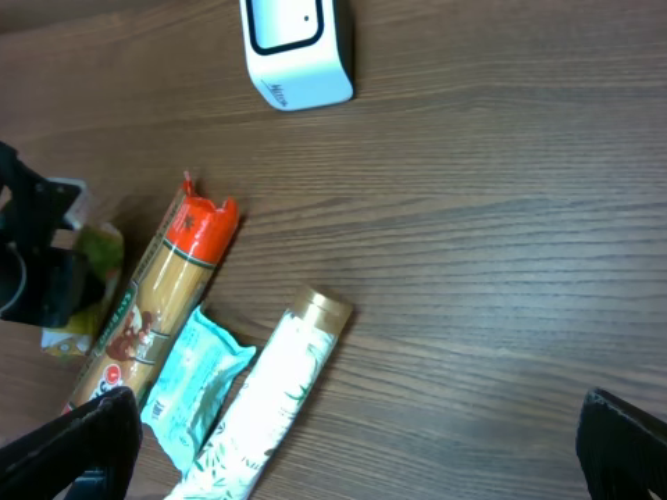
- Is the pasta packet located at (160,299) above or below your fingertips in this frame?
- above
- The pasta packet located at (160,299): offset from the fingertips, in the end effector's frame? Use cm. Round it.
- 17 cm left, then 13 cm down, then 26 cm forward
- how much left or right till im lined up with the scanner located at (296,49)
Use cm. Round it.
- 5 cm left
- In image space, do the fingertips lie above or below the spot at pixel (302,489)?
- above
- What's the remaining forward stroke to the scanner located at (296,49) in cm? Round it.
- 35 cm
